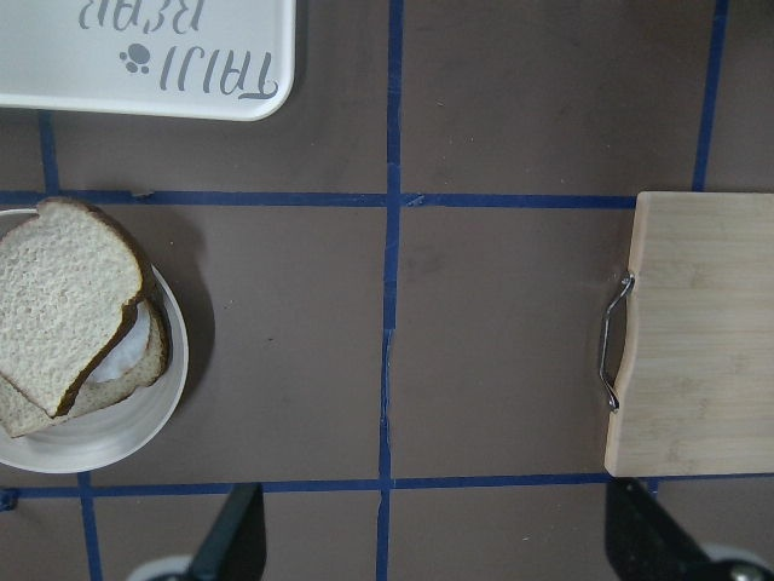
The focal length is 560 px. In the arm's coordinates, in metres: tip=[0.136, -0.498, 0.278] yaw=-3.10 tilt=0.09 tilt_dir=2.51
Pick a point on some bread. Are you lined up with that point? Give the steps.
Bread: at (76, 275)
Going straight down, the gripper lands at: (378, 303)
Error right in the image ≈ -0.203 m
Error up in the image ≈ 0.036 m
Image right, in the arm's axes = (cos(yaw), sin(yaw)) = (cos(-3.10), sin(-3.10)) = (-0.999, -0.042)
Image up, in the arm's axes = (-sin(yaw), cos(yaw)) = (0.042, -0.999)
Move = error right * image right + error up * image up = -0.203 * (-0.999, -0.042) + 0.036 * (0.042, -0.999) = (0.204, -0.027) m
Goal = tip + move = (0.136, -0.498) + (0.204, -0.027) = (0.340, -0.525) m
Distance to move = sqrt(0.204^2 + (-0.027)^2) = 0.206 m
Lined up (within 0.02 m)? 0.206 >= 0.02, so no
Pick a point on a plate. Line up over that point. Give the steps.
Plate: at (92, 441)
Going straight down, the gripper lands at: (378, 303)
Error right in the image ≈ -0.224 m
Error up in the image ≈ -0.098 m
Image right, in the arm's axes = (cos(yaw), sin(yaw)) = (cos(-3.10), sin(-3.10)) = (-0.999, -0.042)
Image up, in the arm's axes = (-sin(yaw), cos(yaw)) = (0.042, -0.999)
Move = error right * image right + error up * image up = -0.224 * (-0.999, -0.042) + (-0.098) * (0.042, -0.999) = (0.220, 0.107) m
Goal = tip + move = (0.136, -0.498) + (0.220, 0.107) = (0.356, -0.391) m
Distance to move = sqrt(0.220^2 + 0.107^2) = 0.245 m
Already lined up (within 0.02 m)? 0.245 >= 0.02, so no
